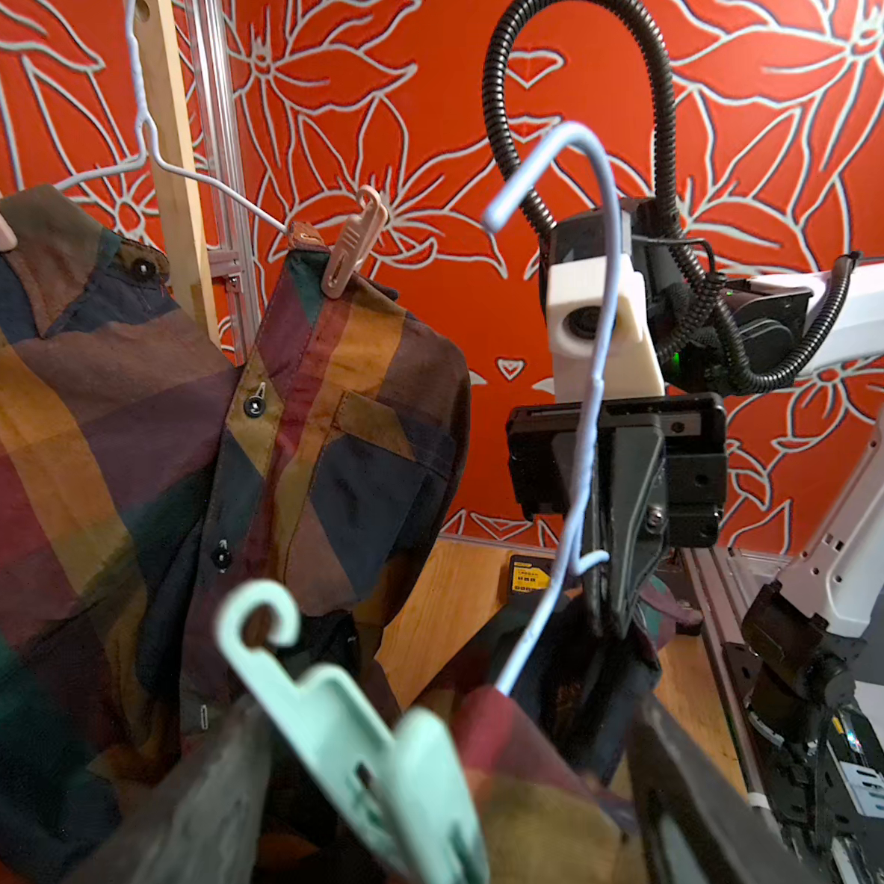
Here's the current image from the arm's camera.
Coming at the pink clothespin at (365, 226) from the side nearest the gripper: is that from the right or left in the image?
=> right
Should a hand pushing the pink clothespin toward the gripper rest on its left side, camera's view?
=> yes
